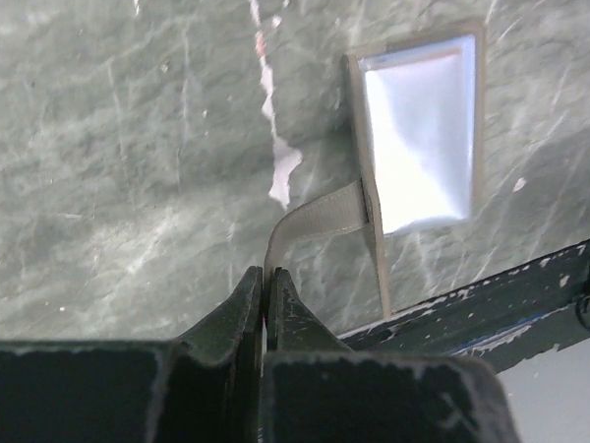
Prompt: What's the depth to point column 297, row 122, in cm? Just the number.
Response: 19.7

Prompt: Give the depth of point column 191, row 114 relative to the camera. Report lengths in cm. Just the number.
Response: 17.7

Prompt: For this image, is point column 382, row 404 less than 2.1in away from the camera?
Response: Yes.

